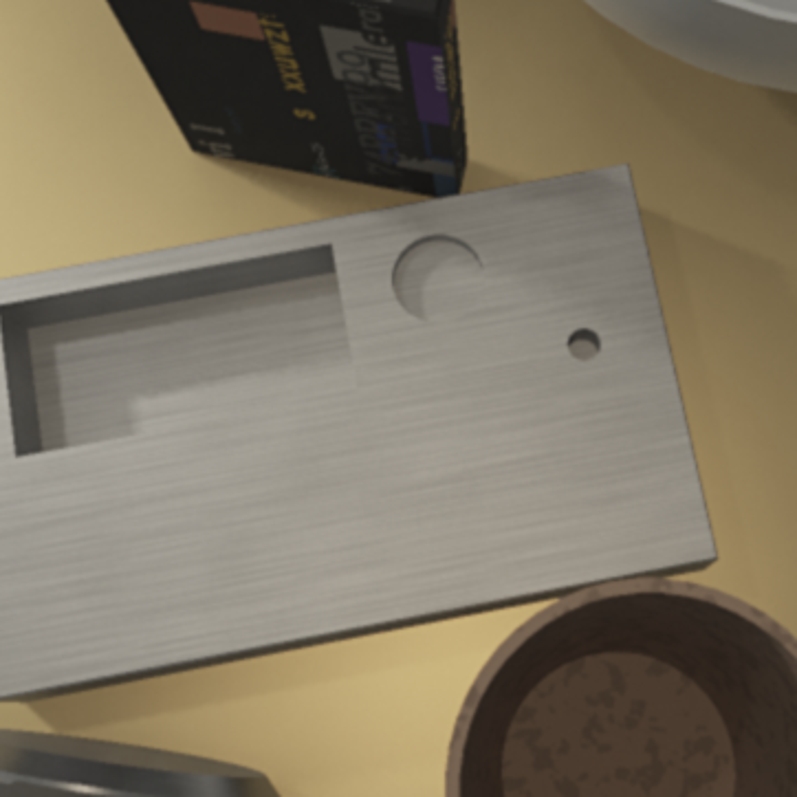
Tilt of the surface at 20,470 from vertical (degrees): 89
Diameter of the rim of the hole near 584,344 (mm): 7
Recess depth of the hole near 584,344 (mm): 9
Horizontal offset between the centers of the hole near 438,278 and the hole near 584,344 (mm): 35
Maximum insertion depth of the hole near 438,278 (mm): 4
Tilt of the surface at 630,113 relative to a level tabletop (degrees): 0
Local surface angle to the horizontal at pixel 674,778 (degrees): 0
